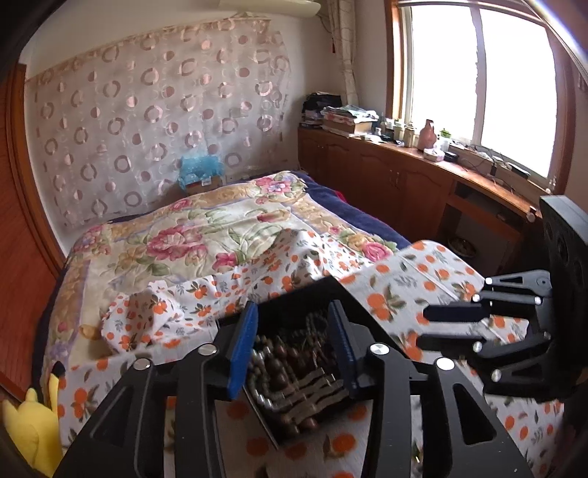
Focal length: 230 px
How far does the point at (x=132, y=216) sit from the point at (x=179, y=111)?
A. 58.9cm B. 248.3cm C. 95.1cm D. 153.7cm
C. 95.1cm

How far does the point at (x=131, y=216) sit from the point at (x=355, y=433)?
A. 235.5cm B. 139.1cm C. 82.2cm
B. 139.1cm

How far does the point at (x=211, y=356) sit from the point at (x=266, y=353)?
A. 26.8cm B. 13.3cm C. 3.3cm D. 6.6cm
B. 13.3cm

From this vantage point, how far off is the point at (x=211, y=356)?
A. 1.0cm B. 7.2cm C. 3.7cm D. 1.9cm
B. 7.2cm

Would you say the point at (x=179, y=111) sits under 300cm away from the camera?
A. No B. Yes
B. Yes

